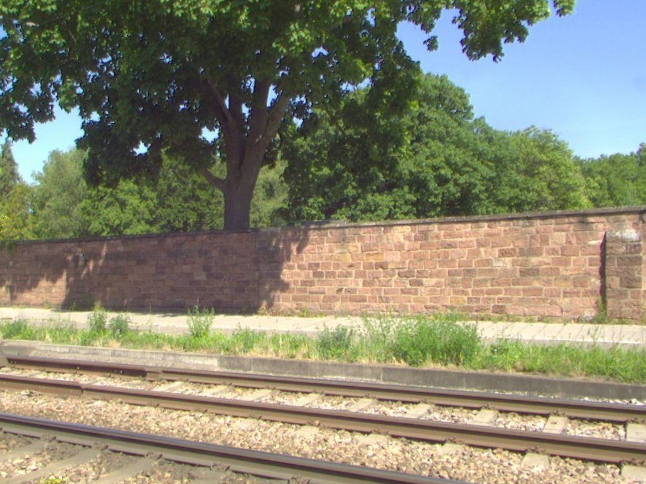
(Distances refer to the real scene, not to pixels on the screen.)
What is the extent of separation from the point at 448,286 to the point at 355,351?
5550 millimetres

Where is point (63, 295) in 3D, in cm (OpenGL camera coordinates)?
(-768, -151, -1848)

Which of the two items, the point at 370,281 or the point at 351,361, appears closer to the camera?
the point at 351,361

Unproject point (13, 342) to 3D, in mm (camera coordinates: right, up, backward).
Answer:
(-5679, -1772, -11297)

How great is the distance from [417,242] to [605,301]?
3.65 m

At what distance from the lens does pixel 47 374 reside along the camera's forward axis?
9339 millimetres

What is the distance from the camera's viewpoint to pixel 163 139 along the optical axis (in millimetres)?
15598

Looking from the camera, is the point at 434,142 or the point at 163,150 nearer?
the point at 163,150

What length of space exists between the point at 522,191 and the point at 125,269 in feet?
147

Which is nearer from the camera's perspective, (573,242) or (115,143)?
(573,242)

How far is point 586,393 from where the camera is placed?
7492 millimetres

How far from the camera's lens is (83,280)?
18055 millimetres

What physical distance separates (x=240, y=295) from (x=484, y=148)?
40416 mm

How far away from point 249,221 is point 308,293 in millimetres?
2888

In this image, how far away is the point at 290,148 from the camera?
18007 mm

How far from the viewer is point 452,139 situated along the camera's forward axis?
55975 mm

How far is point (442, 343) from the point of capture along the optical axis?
8.68 meters

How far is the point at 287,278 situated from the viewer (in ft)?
50.9

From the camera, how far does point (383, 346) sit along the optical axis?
9.38 m

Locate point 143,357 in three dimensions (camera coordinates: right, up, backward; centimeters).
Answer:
(-281, -174, -989)

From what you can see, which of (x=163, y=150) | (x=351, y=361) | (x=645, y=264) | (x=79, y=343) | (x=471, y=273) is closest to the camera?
(x=351, y=361)

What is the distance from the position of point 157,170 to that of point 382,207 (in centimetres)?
3448

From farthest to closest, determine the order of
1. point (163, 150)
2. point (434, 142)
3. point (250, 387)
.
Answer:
1. point (434, 142)
2. point (163, 150)
3. point (250, 387)
